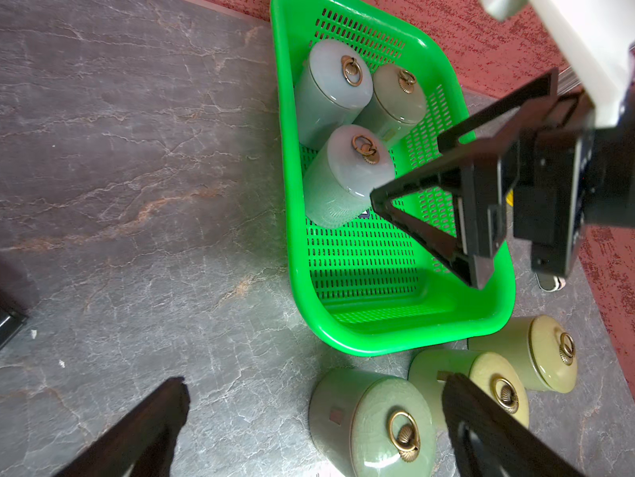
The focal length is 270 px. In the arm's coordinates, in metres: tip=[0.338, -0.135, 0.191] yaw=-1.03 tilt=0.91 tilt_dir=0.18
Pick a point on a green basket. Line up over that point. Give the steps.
Green basket: pixel (380, 300)
Going straight down, the gripper lands at: (234, 362)
Offset right in the picture ~ 0.168 m
Offset up in the picture ~ 0.061 m
Picture right, in the arm's axes = (cos(yaw), sin(yaw)) = (cos(-1.03), sin(-1.03)) = (0.515, -0.857)
Picture up, in the arm's axes = (-sin(yaw), cos(yaw)) = (0.857, 0.515)
Move = offset right * picture right + offset up * picture up = 0.168 * (0.515, -0.857) + 0.061 * (0.857, 0.515) = (0.139, -0.113) m
Goal = tip + move = (0.338, -0.135) + (0.139, -0.113) = (0.477, -0.248) m
Distance to move = sqrt(0.139**2 + (-0.113)**2) = 0.179 m
Lined up already (within 0.02 m)? 0.179 >= 0.02, so no
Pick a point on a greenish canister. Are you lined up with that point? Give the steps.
Greenish canister: pixel (370, 416)
Going straight down, the gripper lands at: (234, 362)
Offset right in the picture ~ 0.088 m
Offset up in the picture ~ -0.033 m
Picture right, in the arm's axes = (cos(yaw), sin(yaw)) = (cos(-1.03), sin(-1.03)) = (0.515, -0.857)
Picture up, in the arm's axes = (-sin(yaw), cos(yaw)) = (0.857, 0.515)
Move = offset right * picture right + offset up * picture up = 0.088 * (0.515, -0.857) + (-0.033) * (0.857, 0.515) = (0.017, -0.092) m
Goal = tip + move = (0.338, -0.135) + (0.017, -0.092) = (0.355, -0.227) m
Distance to move = sqrt(0.017**2 + (-0.092)**2) = 0.094 m
Lined up (within 0.02 m)? 0.094 >= 0.02, so no
